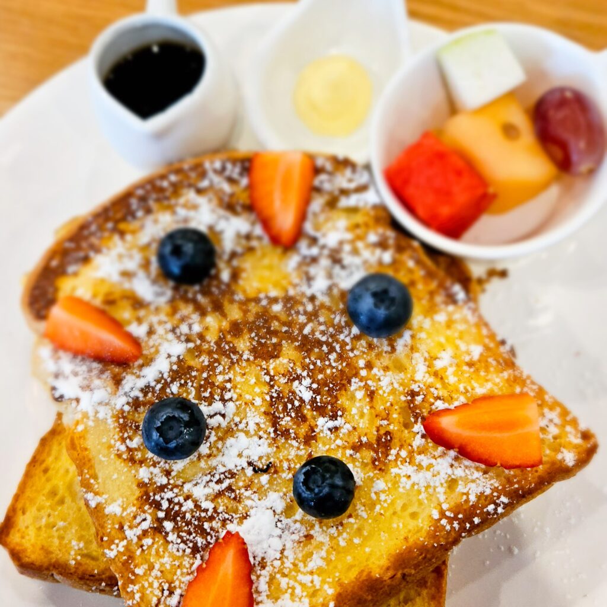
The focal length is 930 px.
In camera coordinates, the yellow butter has a depth of 0.28 meters.
Between the watermelon cube and the strawberry slice near column 490, row 430, the one that comes first in depth is the strawberry slice.
From where the picture was taken, the dark syrup near column 155, row 76 is about 0.26 meters away.
Between the blueberry near column 379, row 305 and the spot at column 281, row 125, the one that lies farther from the camera is the spot at column 281, row 125.
In camera coordinates, the cantaloupe chunk has a depth of 0.25 meters.
The spot at column 381, row 451 is at a depth of 0.23 meters.
